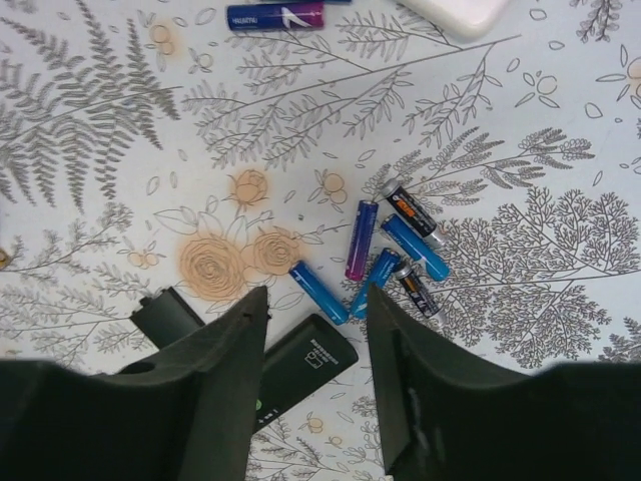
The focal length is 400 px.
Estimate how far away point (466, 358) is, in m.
0.082
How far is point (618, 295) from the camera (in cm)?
20.5
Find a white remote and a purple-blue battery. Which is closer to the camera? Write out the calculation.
White remote: pixel (468, 19), depth ≈ 15.5 cm
Purple-blue battery: pixel (366, 215), depth ≈ 19.8 cm
Comparison: 15.5 < 19.8
Answer: white remote
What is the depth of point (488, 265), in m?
0.208
